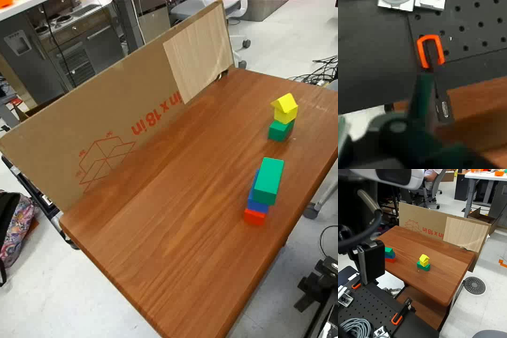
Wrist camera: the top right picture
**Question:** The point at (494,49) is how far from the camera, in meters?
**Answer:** Roughly 0.500 meters from the viewpoint.

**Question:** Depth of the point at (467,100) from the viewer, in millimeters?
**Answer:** The point at (467,100) sits about 1267 millimeters away.

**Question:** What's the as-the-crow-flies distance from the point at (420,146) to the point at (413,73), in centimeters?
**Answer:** Estimated: 40.1 centimeters.

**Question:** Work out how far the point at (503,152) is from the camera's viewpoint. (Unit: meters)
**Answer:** Approximately 0.519 meters.

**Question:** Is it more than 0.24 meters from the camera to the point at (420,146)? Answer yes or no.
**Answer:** no

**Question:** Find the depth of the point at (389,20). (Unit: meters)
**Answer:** It's 0.486 meters away.

